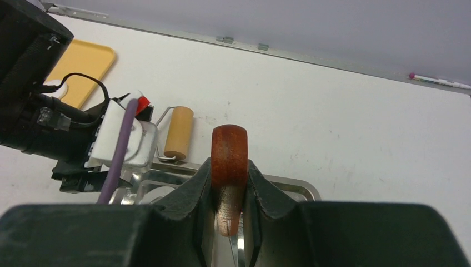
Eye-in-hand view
The maximum extent of the wooden roller at (177, 143) is roughly 3.7 inches.
The wooden roller at (177, 143) is roughly 1.6 inches across.
Measured from the camera, the wooden roller at (177, 143) is 16.5 inches away.
